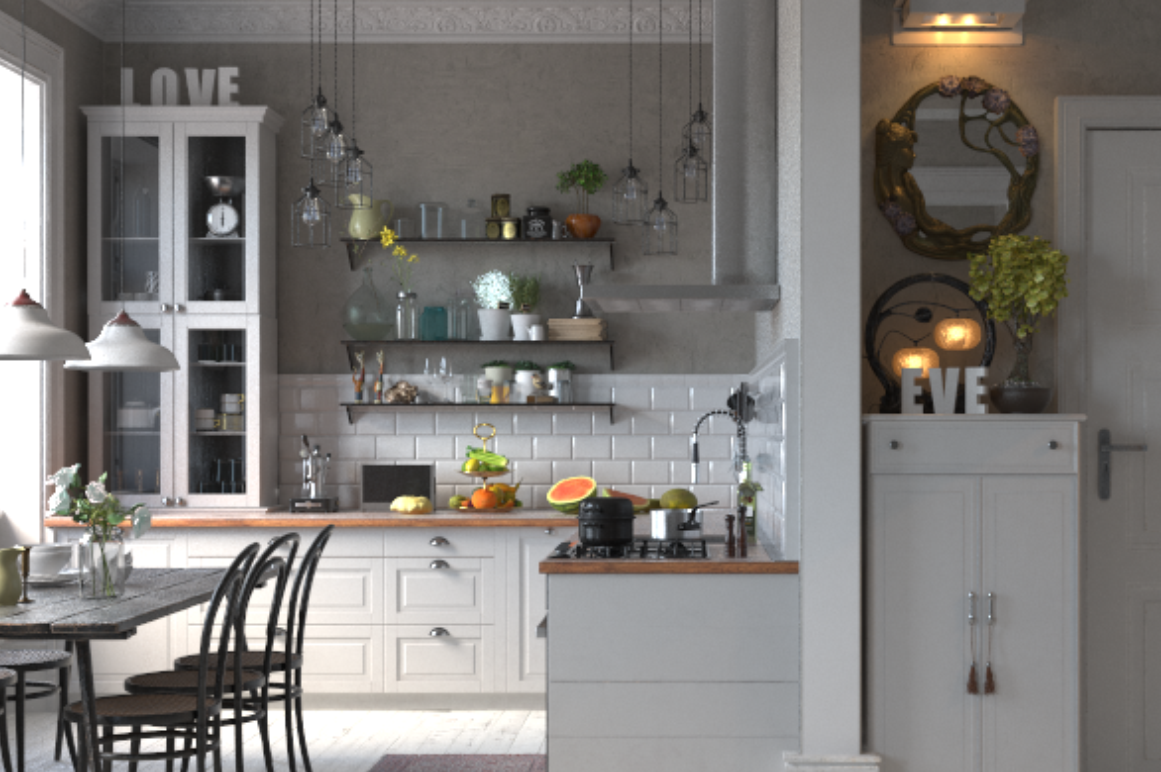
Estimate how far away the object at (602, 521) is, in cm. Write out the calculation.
Endpoints: (577, 521), (633, 521)
True span ~ 17.4 cm
Apparent span = 633 - 577 = 56 px
Focal length ~ 1750 px
Depth = focal length * true span / apparent span = 1750 * 17.4 / 56 = 543.7 cm
